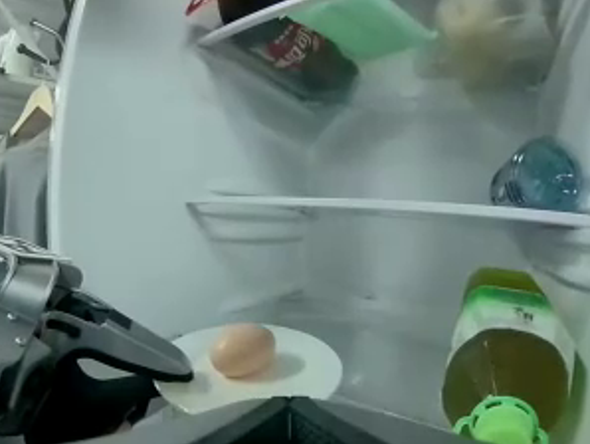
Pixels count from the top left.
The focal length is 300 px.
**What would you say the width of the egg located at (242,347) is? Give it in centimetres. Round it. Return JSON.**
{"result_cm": 5}

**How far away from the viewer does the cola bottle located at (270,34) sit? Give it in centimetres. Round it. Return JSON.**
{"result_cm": 31}

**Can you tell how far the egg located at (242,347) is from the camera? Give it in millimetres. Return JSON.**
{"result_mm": 222}

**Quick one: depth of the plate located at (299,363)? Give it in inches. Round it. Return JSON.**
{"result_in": 9}

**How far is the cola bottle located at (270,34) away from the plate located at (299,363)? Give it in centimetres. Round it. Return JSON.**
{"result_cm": 37}

